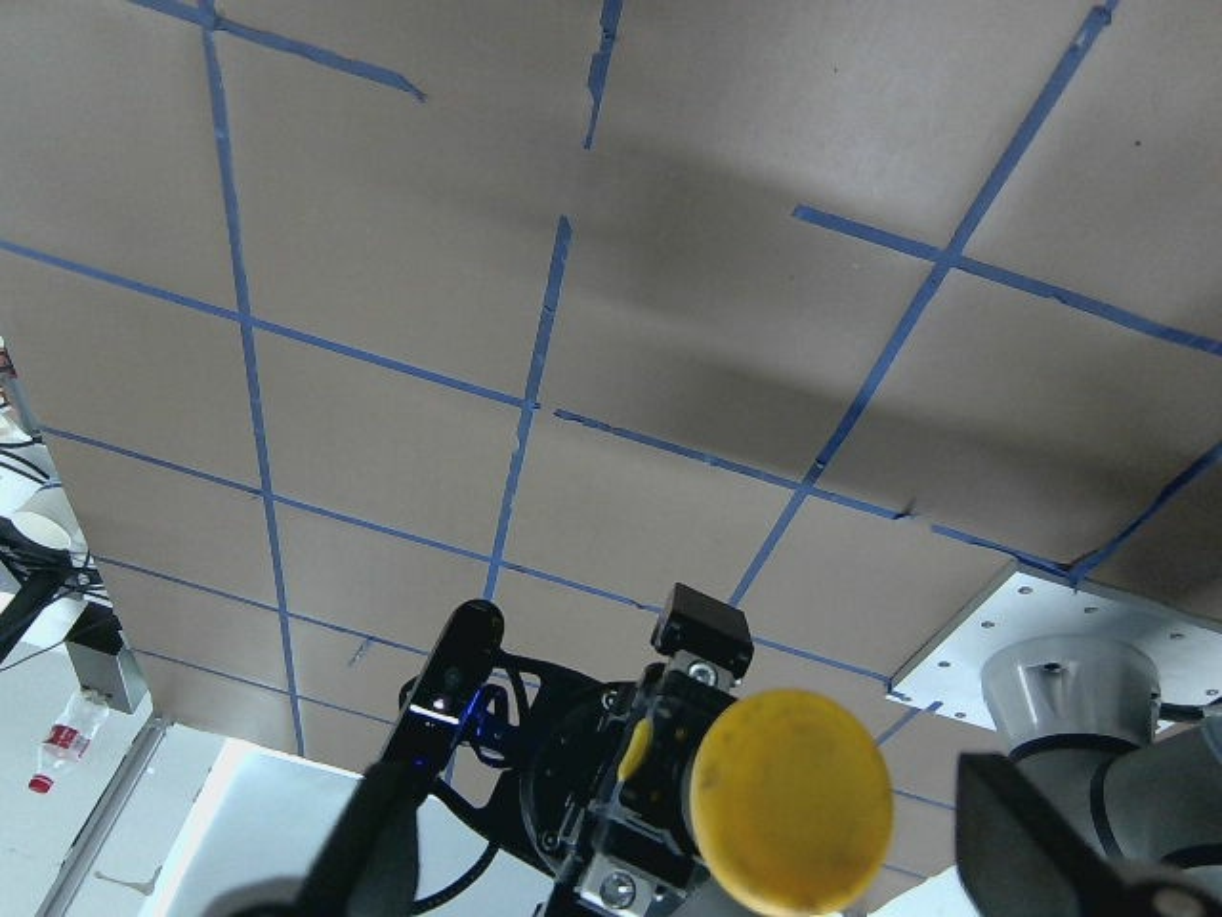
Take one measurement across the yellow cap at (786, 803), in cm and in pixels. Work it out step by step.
Physical size ≈ 3.7 cm
Opposite edges: (690, 803), (890, 803)
Size in pixels = 890 - 690 = 200 px
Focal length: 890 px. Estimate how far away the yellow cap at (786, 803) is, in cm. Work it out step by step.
Distance = focal length · physical size / size in pixels = 890 · 3.7 / 200 = 16.5 cm
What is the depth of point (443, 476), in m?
0.83
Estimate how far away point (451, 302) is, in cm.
67.0
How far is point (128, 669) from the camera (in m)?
1.36
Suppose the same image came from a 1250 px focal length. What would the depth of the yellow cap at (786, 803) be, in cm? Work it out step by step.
Distance = focal length · physical size / size in pixels = 1250 · 3.7 / 200 = 23.1 cm
